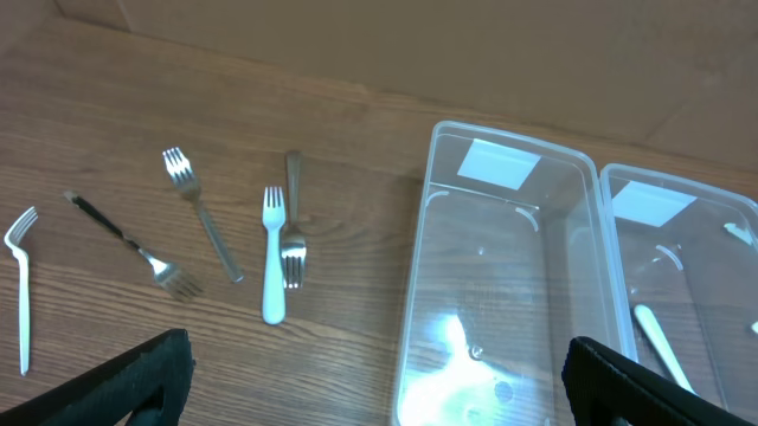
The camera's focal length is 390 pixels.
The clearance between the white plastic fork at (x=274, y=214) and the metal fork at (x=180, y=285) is 59 mm.
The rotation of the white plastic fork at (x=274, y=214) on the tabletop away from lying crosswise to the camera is 83 degrees.
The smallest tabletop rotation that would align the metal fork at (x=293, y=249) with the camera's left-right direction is 84 degrees.
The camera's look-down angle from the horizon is 56 degrees.
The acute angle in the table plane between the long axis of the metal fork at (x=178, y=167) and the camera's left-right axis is 55 degrees.
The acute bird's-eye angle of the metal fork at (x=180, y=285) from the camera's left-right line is 36 degrees.
